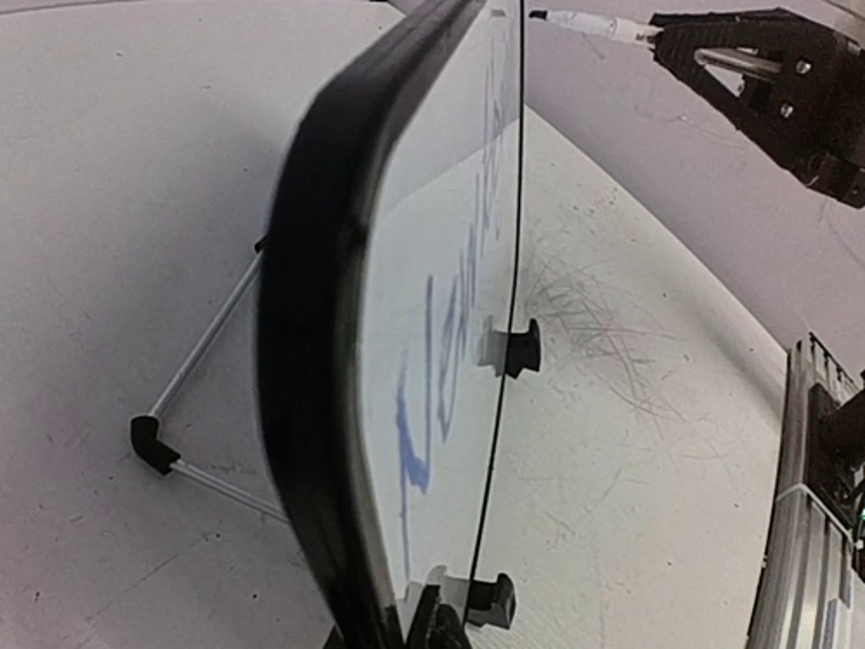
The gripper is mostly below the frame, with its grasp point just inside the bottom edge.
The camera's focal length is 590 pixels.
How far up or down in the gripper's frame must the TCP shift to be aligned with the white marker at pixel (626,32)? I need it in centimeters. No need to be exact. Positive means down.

-11

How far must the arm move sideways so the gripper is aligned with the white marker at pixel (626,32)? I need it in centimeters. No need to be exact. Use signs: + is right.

9

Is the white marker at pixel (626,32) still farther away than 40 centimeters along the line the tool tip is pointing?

no

